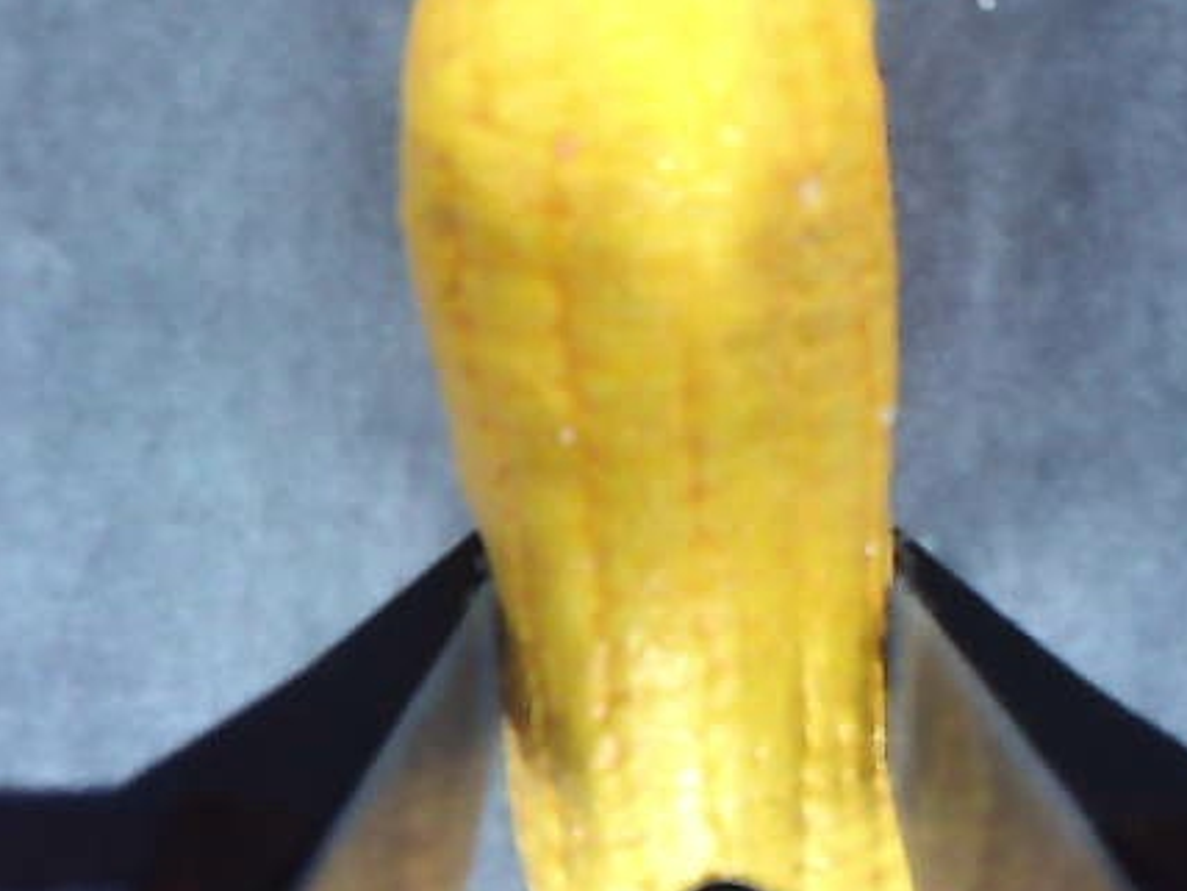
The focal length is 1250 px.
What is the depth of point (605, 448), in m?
0.108
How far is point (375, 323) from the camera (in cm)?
14.1
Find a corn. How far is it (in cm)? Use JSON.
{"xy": [647, 173], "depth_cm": 10.1}
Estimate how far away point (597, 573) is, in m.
0.111
